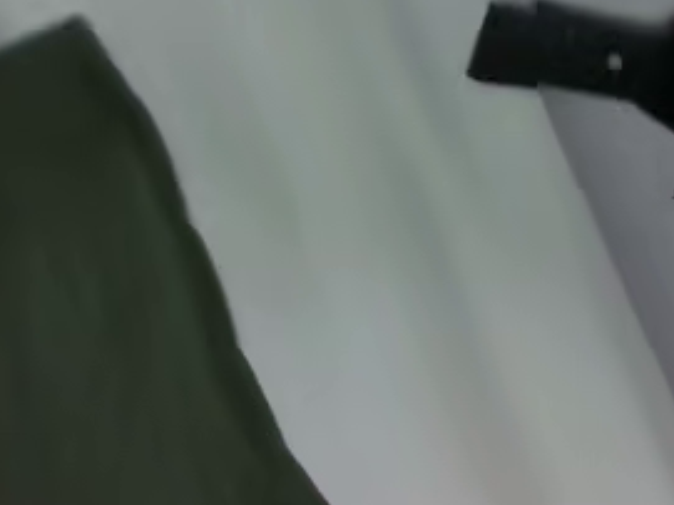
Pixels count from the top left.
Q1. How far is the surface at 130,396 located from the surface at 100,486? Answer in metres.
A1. ~0.033 m

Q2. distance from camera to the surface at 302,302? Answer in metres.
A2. ~0.532 m

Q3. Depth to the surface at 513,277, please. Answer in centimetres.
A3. ~73.0 cm

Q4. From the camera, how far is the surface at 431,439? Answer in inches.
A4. ~22.9 in

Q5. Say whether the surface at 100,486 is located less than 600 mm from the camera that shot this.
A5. yes

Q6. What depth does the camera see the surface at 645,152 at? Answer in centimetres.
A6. ~89.0 cm

